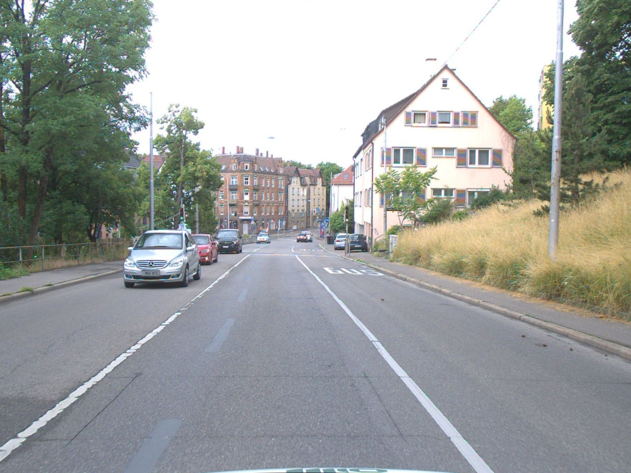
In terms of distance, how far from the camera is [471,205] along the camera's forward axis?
48.5m

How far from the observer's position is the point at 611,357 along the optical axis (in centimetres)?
851

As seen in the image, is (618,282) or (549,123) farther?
(549,123)

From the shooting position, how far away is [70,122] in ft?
80.5

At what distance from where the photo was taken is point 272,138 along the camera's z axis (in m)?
42.7

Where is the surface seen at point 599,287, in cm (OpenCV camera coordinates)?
(532, 91, 1205)

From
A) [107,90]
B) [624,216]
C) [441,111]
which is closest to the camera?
[624,216]

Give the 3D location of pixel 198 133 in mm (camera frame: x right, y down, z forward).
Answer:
(-11302, -9533, 61586)

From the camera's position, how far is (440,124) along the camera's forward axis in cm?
4838

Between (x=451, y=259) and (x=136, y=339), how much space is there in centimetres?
1519

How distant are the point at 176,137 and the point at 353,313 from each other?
170 feet

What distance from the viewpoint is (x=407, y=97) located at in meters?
50.5

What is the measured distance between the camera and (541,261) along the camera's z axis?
14.2 meters

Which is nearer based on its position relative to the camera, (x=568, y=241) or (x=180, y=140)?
(x=568, y=241)

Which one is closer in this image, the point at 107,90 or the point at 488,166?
the point at 107,90

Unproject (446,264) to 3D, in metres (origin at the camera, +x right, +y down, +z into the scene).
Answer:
(4.77, 0.96, 23.31)

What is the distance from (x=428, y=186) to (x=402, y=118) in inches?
208

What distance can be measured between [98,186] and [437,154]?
83.3 ft

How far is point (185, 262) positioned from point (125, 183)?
2342 cm

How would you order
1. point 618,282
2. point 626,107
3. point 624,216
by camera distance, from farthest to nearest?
point 626,107
point 624,216
point 618,282

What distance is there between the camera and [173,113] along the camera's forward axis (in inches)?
2414

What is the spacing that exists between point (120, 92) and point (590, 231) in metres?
22.4

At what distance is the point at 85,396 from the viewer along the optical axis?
604 cm
